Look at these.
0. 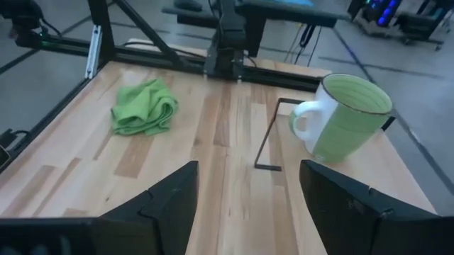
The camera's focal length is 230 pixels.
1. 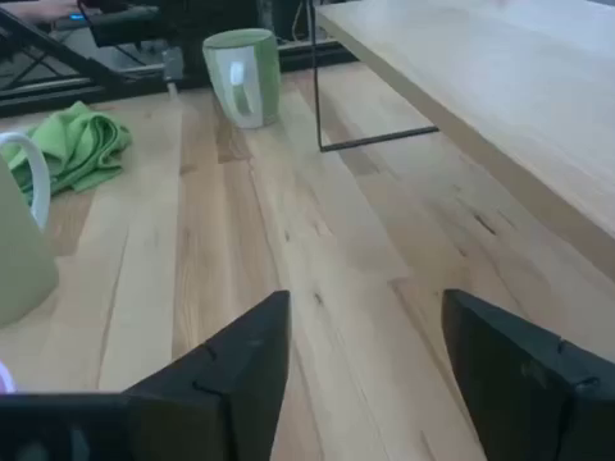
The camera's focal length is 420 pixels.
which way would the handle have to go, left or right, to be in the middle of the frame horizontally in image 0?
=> left
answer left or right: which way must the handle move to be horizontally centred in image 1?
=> right
